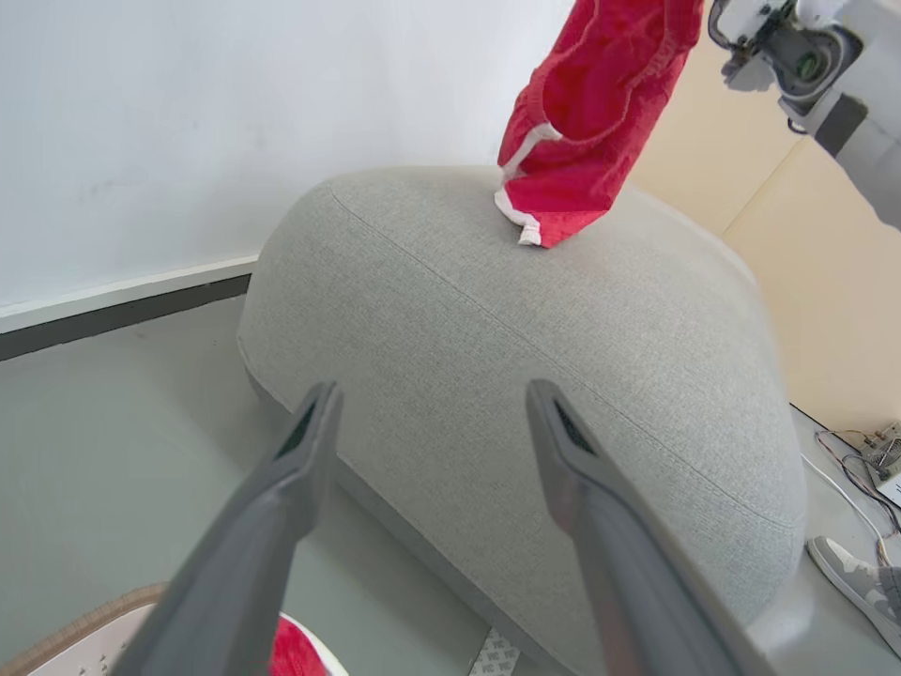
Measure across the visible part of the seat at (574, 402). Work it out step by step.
Physical size ≈ 52.8 cm
Opposite edges: (302, 198), (796, 569)
Apparent size = √((796 − 302)² + (569 − 198)²) = 618 px
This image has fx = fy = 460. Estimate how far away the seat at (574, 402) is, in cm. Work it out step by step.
Distance from the camera = focal length × physical size / apparent size = 460 × 52.8 / 618 = 39.3 cm
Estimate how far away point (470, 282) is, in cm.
39.6
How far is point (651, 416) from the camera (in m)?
0.353
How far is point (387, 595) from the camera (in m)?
0.498
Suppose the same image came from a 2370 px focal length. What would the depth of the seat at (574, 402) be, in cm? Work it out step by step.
Distance from the camera = focal length × physical size / apparent size = 2370 × 52.8 / 618 = 202.5 cm
